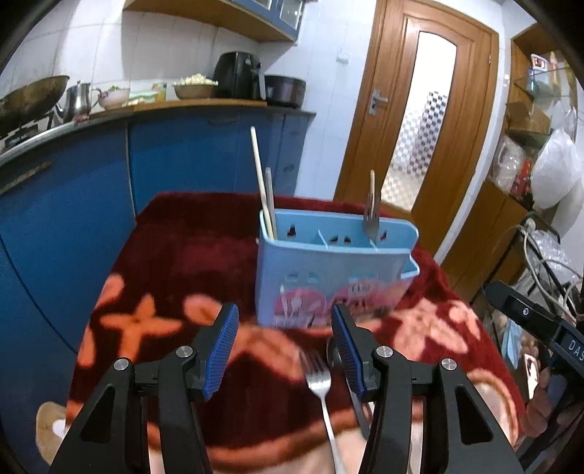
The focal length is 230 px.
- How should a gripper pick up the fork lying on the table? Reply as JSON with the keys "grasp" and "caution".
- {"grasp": "pinch the handle from above", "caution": "avoid catching the cloth or the utensils beside it"}
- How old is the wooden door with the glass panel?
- Can't tell from the photo.
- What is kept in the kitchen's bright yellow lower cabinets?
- The lower cabinets are blue, not yellow.
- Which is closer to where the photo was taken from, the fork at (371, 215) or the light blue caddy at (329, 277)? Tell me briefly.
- The nearer one is the light blue caddy.
